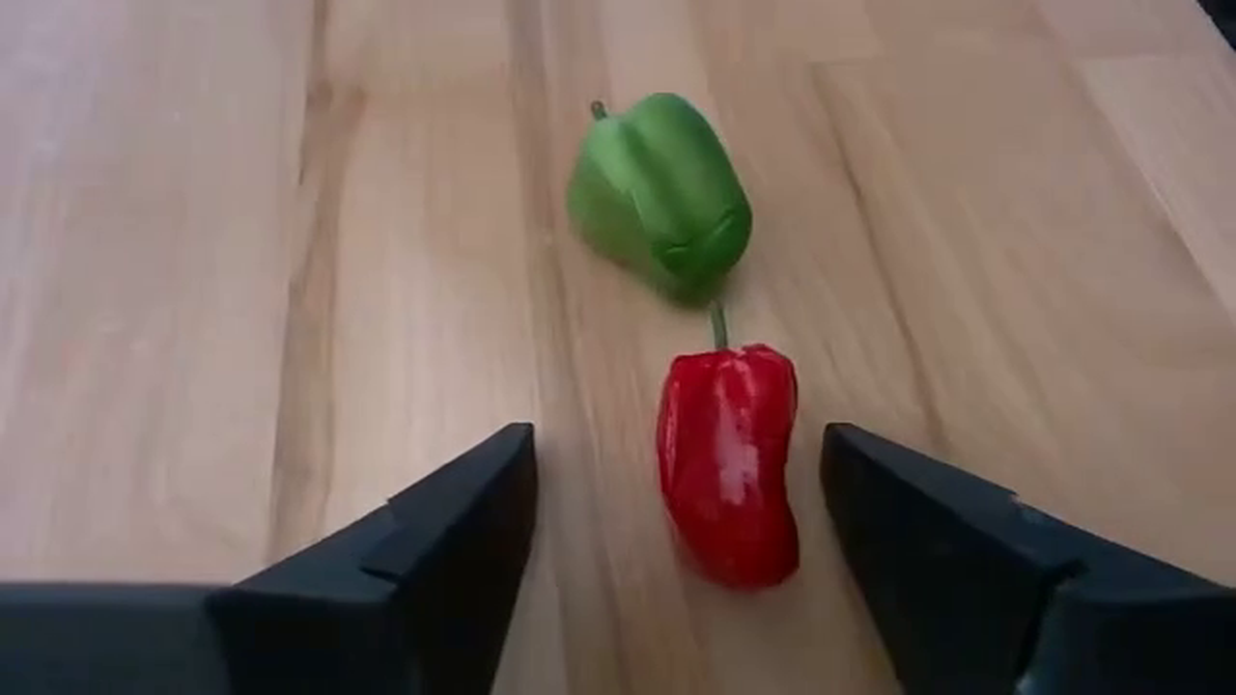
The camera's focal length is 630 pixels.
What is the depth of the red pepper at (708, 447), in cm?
9.3
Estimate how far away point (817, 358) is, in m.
0.12
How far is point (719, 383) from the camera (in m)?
0.09
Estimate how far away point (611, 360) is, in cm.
11.7
